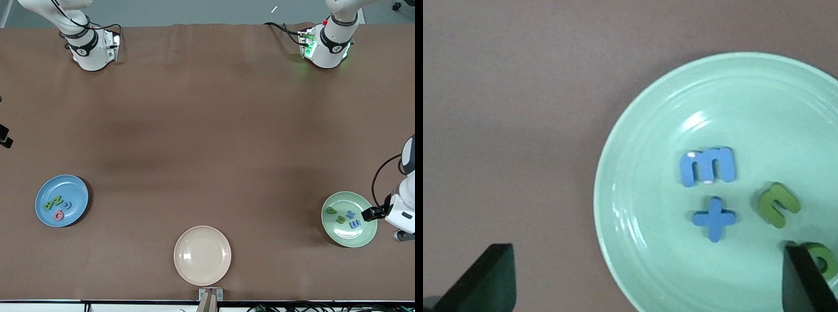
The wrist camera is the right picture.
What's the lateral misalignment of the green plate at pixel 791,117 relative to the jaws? Right: 3.4 in
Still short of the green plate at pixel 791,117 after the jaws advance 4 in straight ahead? Yes
